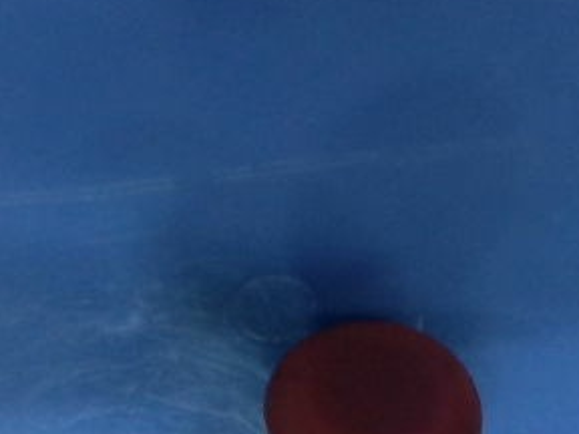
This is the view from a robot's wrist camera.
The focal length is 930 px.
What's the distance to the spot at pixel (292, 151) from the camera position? 15.0 centimetres or so.
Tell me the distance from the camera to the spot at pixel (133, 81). Roughly 14.4 centimetres.
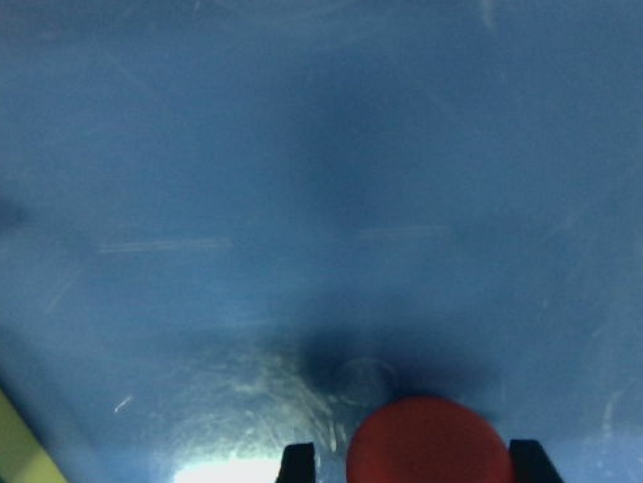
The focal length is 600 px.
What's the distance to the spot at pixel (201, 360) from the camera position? 15.1 centimetres or so.
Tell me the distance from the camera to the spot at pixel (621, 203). Roughly 12.0 centimetres.
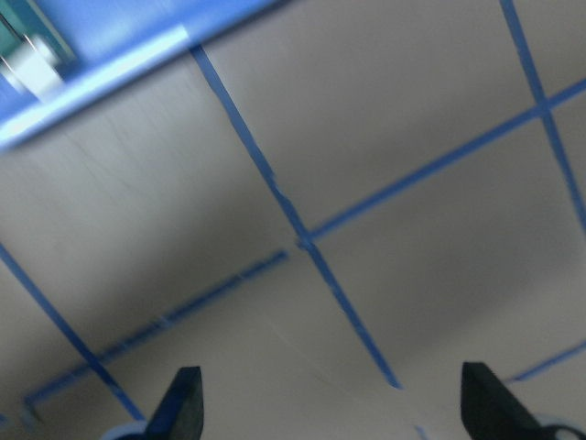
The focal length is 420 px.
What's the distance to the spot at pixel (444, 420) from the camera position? 44.8 centimetres or so.
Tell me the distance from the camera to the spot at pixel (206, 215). Roughly 39.5 centimetres.
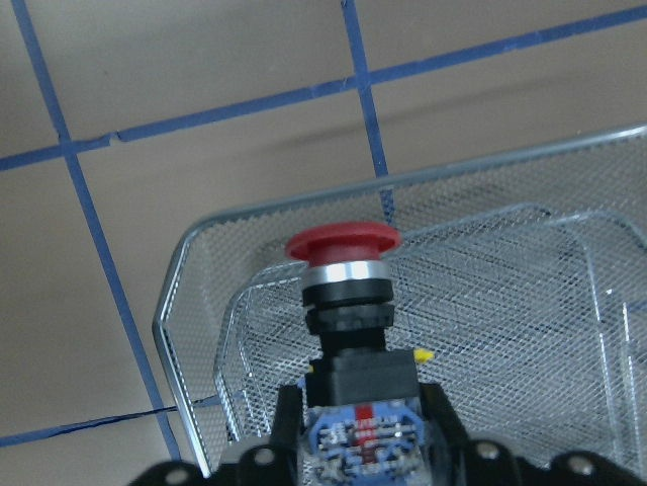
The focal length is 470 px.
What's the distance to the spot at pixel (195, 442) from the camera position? 21.5 centimetres or so.
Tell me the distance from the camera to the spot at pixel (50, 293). Roughly 39.3 centimetres.
